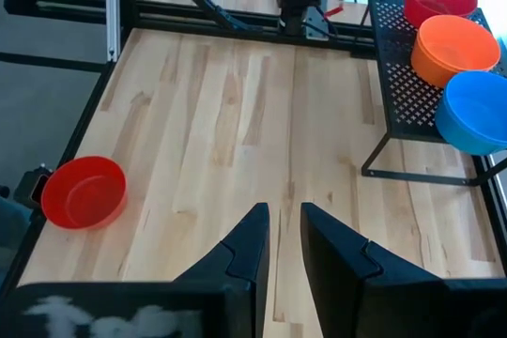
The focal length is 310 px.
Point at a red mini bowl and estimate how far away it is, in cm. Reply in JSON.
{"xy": [83, 198], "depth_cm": 48.6}
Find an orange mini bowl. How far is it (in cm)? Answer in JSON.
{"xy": [456, 47], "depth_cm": 47.7}
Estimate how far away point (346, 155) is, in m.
0.563
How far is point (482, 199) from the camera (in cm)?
53.7
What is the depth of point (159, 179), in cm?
51.6
